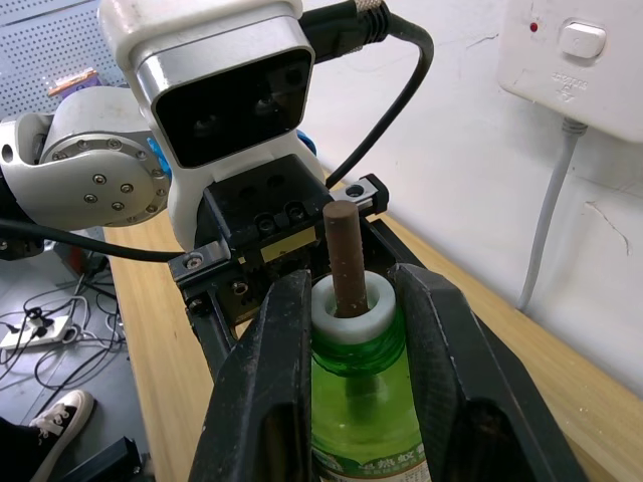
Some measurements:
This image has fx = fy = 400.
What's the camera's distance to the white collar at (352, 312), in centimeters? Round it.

About 9 centimeters.

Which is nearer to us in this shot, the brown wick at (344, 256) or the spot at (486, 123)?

The brown wick at (344, 256).

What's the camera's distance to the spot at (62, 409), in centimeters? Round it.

About 101 centimeters.

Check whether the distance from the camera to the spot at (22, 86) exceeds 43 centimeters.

Yes.

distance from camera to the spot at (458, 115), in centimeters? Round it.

About 28 centimeters.

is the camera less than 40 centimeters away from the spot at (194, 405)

Yes.

